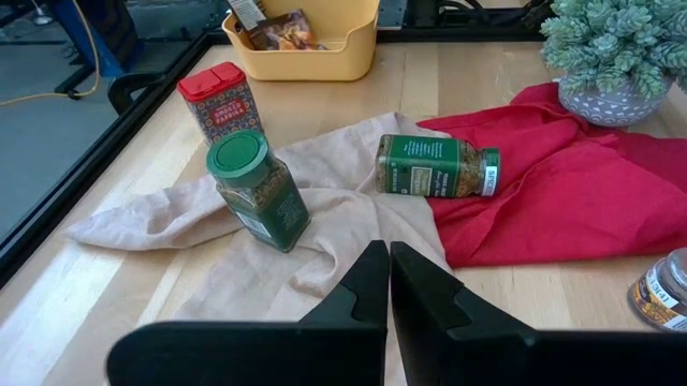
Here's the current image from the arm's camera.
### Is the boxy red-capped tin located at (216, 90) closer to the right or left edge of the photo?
left

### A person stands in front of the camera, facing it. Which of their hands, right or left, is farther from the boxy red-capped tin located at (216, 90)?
left

